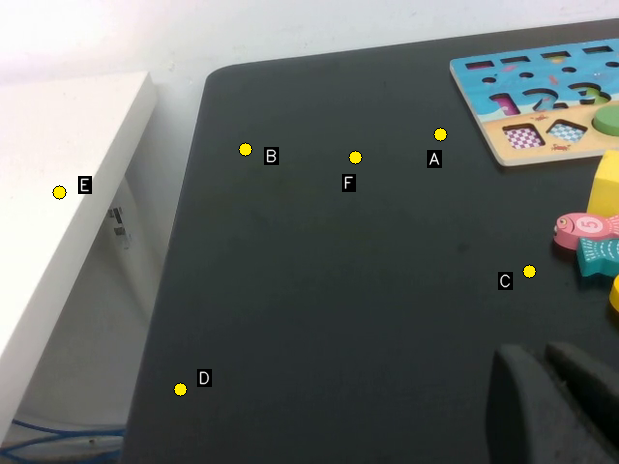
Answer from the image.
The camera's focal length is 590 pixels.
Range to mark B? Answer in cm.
~52 centimetres

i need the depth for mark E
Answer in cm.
~49 centimetres

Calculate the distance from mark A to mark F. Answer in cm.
~8 centimetres

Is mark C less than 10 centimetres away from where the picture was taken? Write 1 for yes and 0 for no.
0

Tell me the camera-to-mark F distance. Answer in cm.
~49 centimetres

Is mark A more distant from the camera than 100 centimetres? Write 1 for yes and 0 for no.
0

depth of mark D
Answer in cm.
~33 centimetres

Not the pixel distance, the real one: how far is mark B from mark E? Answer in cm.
~16 centimetres

